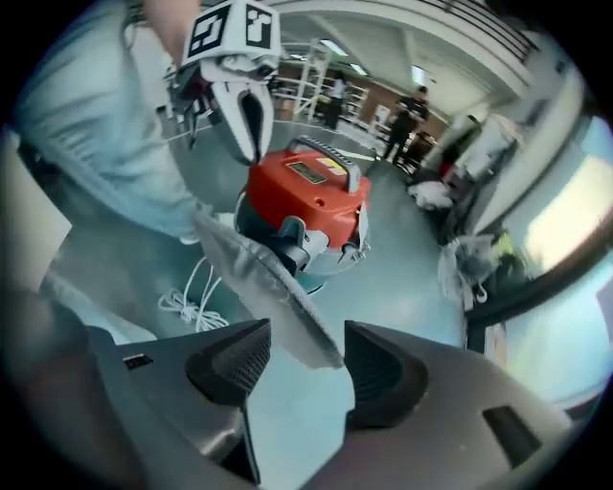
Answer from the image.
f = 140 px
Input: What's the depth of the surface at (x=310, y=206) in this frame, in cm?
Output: 17.4 cm
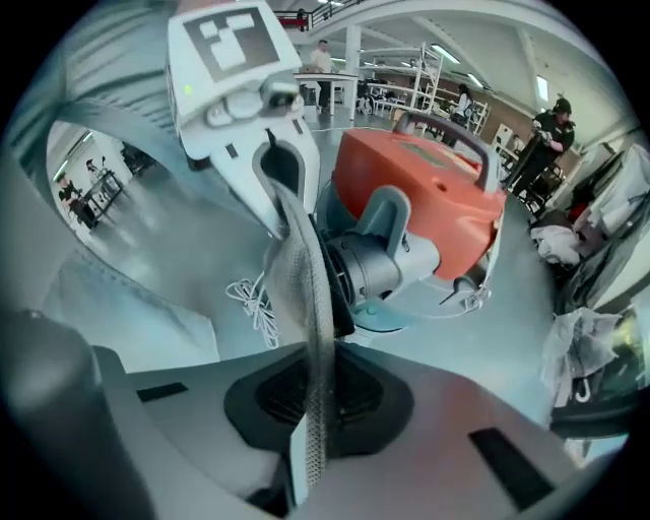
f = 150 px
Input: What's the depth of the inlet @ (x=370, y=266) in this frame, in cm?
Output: 10.8 cm
